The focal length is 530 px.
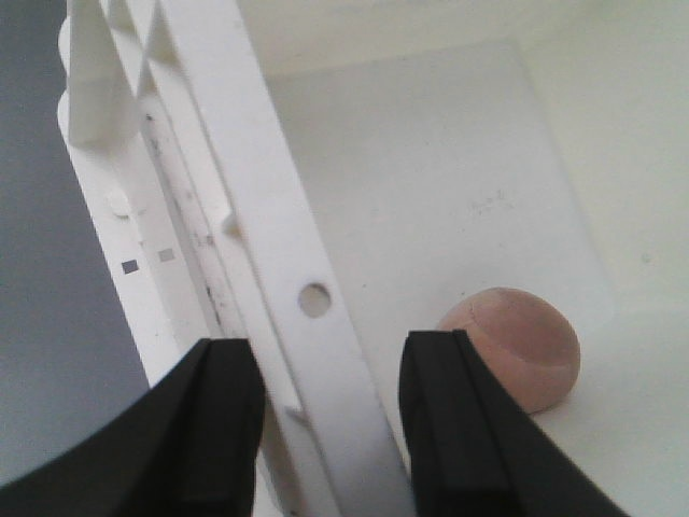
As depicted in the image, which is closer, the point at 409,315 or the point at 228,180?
the point at 228,180

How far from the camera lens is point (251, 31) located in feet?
0.900

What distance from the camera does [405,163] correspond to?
1.267 feet

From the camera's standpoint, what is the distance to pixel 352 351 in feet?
0.299

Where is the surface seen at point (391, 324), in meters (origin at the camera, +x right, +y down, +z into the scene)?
(0.038, 0.058, 0.343)

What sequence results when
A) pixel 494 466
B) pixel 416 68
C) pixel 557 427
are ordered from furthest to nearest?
pixel 416 68, pixel 557 427, pixel 494 466

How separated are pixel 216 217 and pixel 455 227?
0.302 metres

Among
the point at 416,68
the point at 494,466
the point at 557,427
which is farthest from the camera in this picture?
the point at 416,68

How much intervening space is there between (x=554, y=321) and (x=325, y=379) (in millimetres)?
270

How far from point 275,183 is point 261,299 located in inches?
0.82

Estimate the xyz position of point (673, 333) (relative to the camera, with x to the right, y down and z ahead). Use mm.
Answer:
(230, 67, 362)

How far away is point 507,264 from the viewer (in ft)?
1.328

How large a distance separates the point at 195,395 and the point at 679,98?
15.29 inches

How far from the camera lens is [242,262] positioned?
10.6cm

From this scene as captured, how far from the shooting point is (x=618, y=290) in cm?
43.4

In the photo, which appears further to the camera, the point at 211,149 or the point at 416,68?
the point at 416,68

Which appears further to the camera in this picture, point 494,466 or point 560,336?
point 560,336

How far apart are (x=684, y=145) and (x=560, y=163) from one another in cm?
9.2

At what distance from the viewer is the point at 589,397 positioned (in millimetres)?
317

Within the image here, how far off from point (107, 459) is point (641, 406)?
30.6 cm

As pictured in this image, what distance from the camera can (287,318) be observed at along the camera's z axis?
0.289 feet

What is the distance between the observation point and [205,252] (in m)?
0.137

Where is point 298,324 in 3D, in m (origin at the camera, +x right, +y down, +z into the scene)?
(-0.006, 0.015, 0.088)
